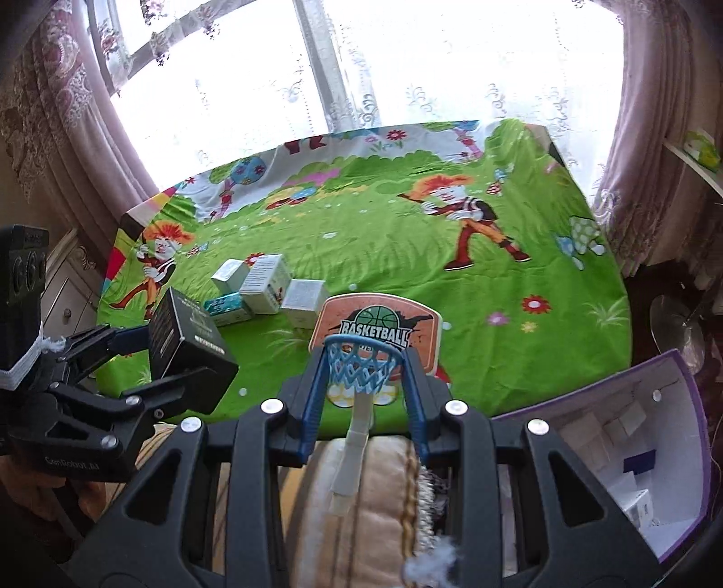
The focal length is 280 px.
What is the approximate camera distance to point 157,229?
1.631ft

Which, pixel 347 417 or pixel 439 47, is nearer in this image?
pixel 347 417

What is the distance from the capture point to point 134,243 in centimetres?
44.6

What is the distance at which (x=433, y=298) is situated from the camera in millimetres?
302

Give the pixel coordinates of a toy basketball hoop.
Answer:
(375,328)

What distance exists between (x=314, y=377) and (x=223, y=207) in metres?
0.651

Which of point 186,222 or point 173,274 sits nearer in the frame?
point 173,274

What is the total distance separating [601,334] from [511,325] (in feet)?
0.361

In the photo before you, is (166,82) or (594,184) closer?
(166,82)

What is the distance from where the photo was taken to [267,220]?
1.663 feet

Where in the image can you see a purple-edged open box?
[633, 457]

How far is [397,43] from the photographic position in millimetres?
493

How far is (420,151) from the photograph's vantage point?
0.565 metres

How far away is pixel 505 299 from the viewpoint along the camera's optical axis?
0.282 meters

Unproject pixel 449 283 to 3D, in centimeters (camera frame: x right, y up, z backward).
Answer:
(9.7, -0.3, -31.4)

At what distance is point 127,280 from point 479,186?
0.715 meters

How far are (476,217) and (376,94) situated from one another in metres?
0.447

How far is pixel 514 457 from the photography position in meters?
0.061

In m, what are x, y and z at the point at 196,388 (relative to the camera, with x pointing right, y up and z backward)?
(-0.086, -0.054, -0.114)
